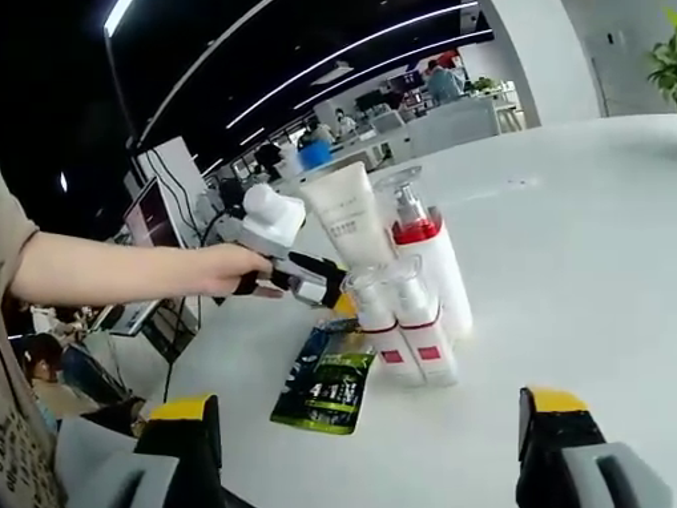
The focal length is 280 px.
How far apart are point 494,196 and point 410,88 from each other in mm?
4676

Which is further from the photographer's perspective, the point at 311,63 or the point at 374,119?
the point at 311,63

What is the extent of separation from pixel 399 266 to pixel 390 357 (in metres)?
0.076

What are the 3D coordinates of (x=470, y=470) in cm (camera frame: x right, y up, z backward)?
(8.6, -14.8, -13.3)

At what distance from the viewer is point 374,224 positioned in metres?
0.221

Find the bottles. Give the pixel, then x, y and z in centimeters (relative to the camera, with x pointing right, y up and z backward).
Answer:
[403, 299], at (4.2, -3.0, -17.5)

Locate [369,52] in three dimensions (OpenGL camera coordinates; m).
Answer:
(0.441, 3.693, -4.117)

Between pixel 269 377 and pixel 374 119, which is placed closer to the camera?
pixel 269 377

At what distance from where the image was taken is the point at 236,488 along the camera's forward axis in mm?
194

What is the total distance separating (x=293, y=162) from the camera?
294.2cm

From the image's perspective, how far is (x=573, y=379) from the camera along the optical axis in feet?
0.458

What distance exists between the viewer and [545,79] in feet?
5.079

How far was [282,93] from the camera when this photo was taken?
14.682ft

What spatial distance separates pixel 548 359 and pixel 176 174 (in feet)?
14.630

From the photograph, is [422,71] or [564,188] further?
[422,71]

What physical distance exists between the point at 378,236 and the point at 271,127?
18.775ft

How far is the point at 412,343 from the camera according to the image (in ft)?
0.622

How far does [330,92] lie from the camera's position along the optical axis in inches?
195.75
